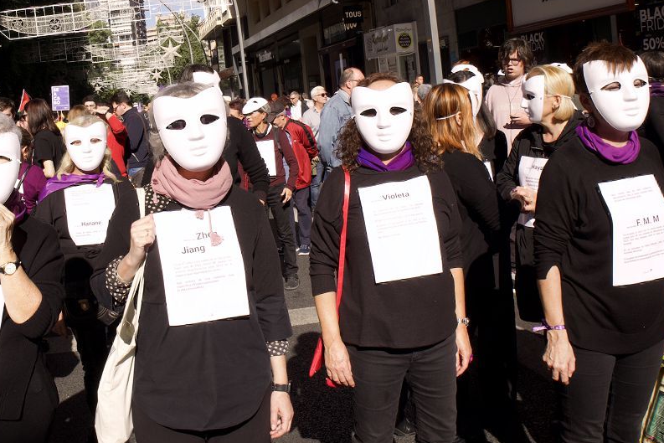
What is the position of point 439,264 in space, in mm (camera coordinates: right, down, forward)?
(407, 162, 3011)

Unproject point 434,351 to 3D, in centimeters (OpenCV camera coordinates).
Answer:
(39, 49, 302)

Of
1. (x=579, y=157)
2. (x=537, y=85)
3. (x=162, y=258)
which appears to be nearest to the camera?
(x=162, y=258)

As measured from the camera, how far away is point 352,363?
303 centimetres

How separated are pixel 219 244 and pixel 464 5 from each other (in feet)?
52.3

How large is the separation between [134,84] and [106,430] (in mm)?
64494

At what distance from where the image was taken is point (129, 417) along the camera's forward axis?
2.60m

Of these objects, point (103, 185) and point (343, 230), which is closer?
point (343, 230)

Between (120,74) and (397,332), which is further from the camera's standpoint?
(120,74)

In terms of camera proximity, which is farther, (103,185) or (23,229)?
(103,185)

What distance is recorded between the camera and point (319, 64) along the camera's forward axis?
30640mm

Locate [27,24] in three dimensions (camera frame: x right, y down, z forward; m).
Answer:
(-11.90, -7.68, 30.22)

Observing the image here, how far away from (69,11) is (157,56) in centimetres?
1100

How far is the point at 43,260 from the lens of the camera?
2740 mm

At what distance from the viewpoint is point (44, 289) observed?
2720 mm

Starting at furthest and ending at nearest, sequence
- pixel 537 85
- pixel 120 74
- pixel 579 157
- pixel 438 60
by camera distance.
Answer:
pixel 120 74
pixel 438 60
pixel 537 85
pixel 579 157

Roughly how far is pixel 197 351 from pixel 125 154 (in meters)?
8.29

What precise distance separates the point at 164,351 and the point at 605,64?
1.88 meters

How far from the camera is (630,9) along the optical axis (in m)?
12.1

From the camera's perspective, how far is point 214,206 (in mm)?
2547

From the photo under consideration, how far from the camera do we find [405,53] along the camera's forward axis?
2024 centimetres

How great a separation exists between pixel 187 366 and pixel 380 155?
1.11 meters

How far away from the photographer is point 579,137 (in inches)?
117
